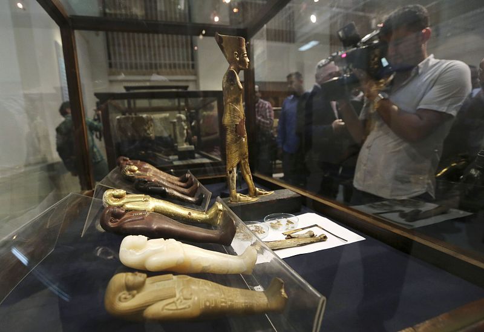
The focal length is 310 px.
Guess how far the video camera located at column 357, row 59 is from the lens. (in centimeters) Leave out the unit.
134.6

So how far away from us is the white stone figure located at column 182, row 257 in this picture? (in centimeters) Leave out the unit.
68.0

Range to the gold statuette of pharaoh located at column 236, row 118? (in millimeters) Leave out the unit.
1239

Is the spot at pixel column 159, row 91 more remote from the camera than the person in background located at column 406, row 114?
Yes

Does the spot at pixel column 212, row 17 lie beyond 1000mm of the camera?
Yes

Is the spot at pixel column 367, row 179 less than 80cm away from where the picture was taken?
No

